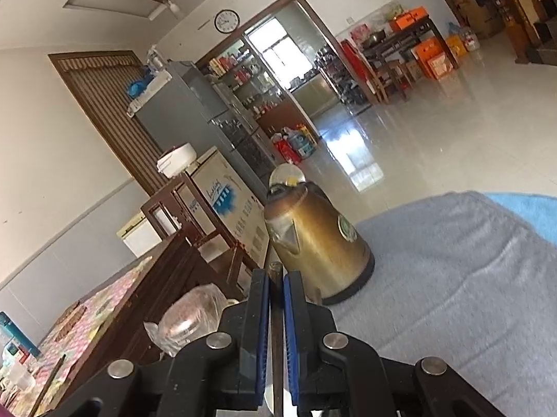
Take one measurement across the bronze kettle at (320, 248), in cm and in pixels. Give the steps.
Physical size ~ 24.3 cm
Endpoints: (272, 186), (355, 292)
Size in pixels = sqrt((355 - 272)**2 + (292 - 186)**2) = 135 px
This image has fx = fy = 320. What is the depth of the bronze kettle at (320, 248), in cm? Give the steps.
Distance = focal length * physical size / size in pixels = 320 * 24.3 / 135 = 57.6 cm
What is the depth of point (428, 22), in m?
3.134
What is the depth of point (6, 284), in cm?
113.6
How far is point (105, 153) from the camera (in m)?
2.350
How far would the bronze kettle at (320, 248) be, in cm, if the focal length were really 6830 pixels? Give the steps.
Distance = focal length * physical size / size in pixels = 6830 * 24.3 / 135 = 1229.4 cm
